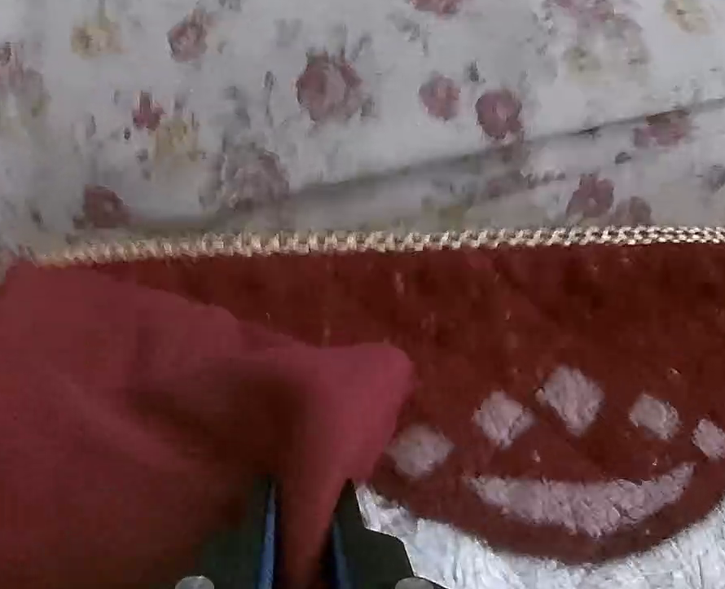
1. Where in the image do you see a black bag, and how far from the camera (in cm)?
I can't see the black bag here.
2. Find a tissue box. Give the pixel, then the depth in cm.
I'd need a view that shows the tissue box, and this one doesn't.
